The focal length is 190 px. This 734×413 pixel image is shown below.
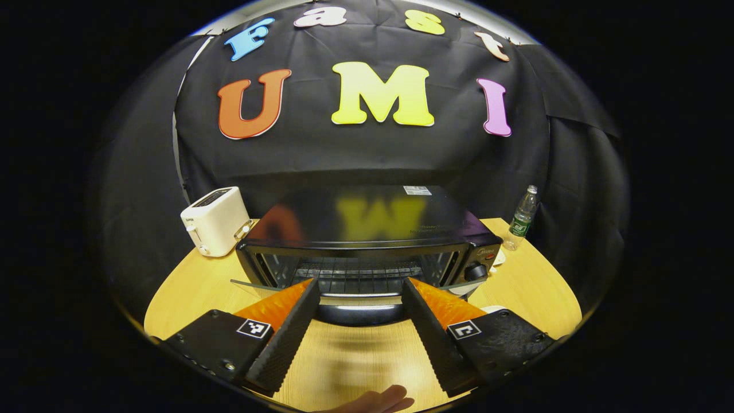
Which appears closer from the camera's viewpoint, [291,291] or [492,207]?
[291,291]

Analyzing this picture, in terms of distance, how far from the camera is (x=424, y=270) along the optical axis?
293 millimetres

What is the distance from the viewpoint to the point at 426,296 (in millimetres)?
111

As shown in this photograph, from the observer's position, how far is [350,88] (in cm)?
43.8

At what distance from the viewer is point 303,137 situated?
492 mm

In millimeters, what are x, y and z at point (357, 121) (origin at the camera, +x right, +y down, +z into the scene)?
(-20, -299, 485)

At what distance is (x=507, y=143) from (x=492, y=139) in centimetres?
8.8

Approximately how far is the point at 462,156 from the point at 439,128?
135 millimetres

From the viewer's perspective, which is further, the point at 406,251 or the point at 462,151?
the point at 462,151

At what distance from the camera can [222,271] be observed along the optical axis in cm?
32.8

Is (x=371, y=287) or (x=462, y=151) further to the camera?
(x=462, y=151)

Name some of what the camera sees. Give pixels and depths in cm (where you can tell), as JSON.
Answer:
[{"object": "white toaster", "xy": [216, 221], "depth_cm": 34.4}, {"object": "electric oven", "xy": [367, 241], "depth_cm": 18.0}, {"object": "rack", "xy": [358, 274]}, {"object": "water bottle", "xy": [522, 218]}]

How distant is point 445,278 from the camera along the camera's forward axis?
0.213 m

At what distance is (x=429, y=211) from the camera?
0.237 m

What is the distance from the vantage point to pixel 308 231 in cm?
19.8

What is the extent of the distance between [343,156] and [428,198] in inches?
13.23

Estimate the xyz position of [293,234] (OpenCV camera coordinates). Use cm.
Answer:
(-7.8, 3.1, 19.1)

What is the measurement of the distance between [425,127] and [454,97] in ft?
0.609
